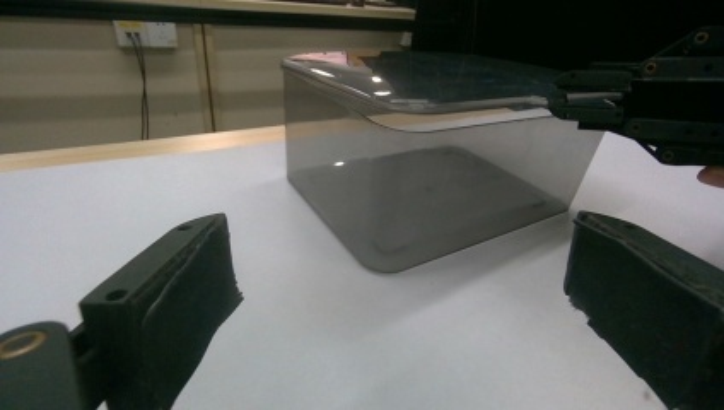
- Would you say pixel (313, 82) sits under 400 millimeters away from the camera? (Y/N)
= Y
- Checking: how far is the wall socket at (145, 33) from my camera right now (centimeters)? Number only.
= 116.5
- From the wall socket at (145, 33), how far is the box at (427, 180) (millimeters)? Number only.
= 1309
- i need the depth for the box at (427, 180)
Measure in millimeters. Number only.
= 213
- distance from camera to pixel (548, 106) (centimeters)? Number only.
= 24.2
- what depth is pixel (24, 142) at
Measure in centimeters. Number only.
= 114.8
